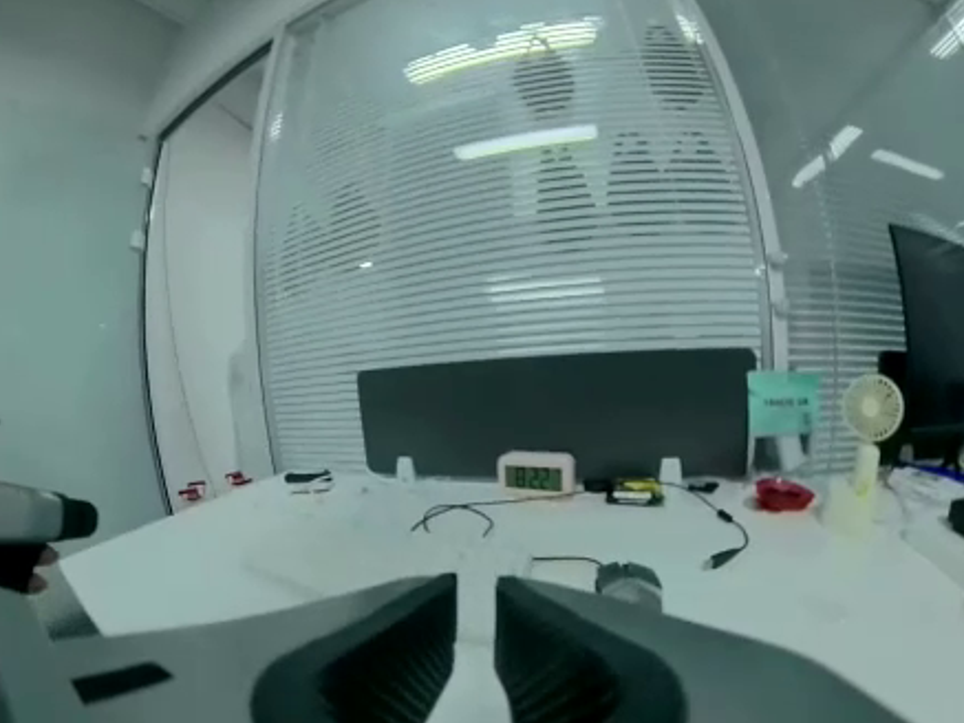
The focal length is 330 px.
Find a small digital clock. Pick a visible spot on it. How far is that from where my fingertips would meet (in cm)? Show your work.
Where the fingertips would meet: pixel (459, 567), depth ≈ 10.7 cm
Small digital clock: pixel (526, 470), depth ≈ 58.6 cm
Ahead = object depth - fingertip depth = 58.6 - 10.7 = 47.9 cm
Right of the fingertips ≈ 9.0 cm
Down from the fingertips ≈ 5.3 cm
Straight-line distance = √(ahead² + right² + down²) = √(47.9² + 9.0² + 5.3²) = 49.0 cm
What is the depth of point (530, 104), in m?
0.598
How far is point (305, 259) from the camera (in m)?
0.792
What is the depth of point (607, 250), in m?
0.600
